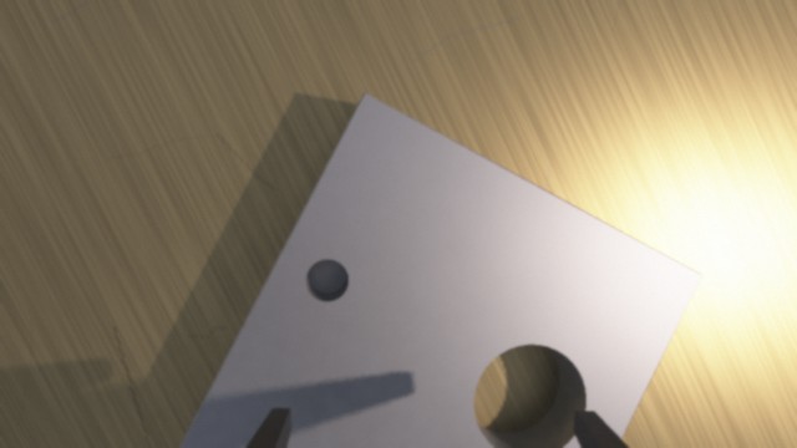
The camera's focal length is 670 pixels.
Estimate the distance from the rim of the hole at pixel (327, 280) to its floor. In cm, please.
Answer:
2
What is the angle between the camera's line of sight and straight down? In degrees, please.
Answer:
6
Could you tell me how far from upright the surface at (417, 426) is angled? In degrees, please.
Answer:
90
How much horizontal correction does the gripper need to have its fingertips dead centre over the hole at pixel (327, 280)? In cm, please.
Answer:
4
